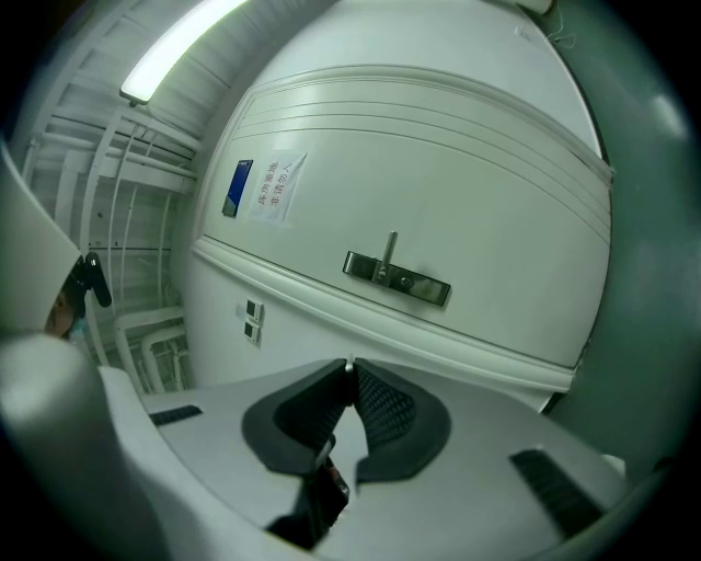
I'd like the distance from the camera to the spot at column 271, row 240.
approx. 60.1cm
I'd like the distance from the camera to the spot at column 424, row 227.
approx. 46.0cm
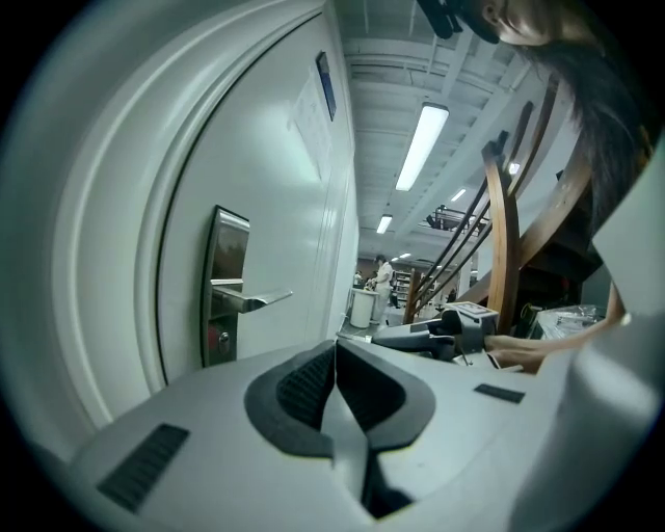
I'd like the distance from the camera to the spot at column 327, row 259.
approx. 88.3cm
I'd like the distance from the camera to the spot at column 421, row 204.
approx. 236.7cm
